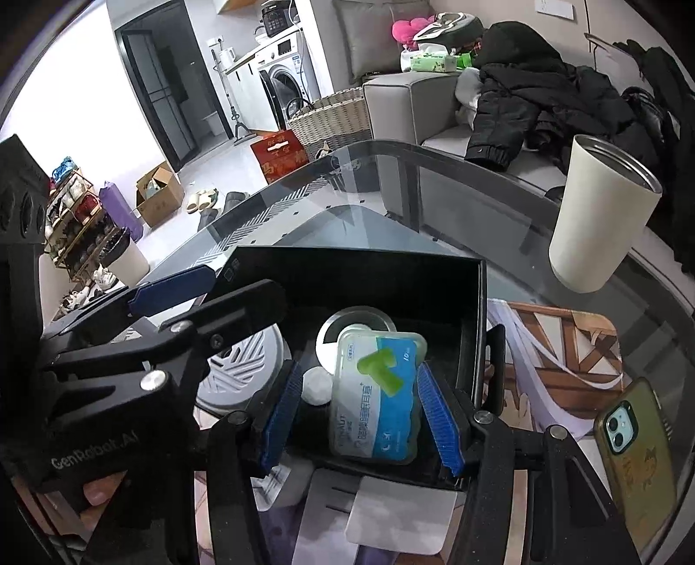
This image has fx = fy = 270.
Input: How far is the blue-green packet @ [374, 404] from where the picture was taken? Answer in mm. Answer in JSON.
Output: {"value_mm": 106}
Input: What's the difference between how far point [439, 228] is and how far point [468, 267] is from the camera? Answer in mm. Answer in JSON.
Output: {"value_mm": 133}
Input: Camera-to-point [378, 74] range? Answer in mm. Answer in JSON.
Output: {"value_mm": 918}
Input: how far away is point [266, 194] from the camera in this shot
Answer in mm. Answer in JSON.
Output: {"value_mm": 392}
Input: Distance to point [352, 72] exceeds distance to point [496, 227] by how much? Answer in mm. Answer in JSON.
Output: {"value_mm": 690}
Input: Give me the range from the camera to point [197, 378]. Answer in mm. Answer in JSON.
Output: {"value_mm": 67}
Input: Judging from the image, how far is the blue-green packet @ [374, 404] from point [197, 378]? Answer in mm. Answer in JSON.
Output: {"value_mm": 70}
